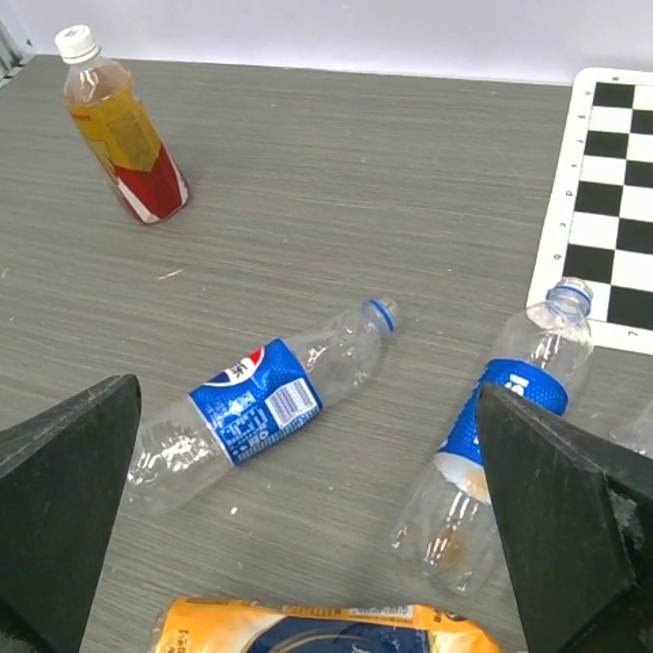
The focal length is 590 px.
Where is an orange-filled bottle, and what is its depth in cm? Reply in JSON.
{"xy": [105, 108], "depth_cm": 49.3}
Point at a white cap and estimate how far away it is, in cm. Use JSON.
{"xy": [76, 46], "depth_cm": 46.7}
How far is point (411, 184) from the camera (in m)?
0.566
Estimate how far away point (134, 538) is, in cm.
41.7
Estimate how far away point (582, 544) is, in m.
0.091
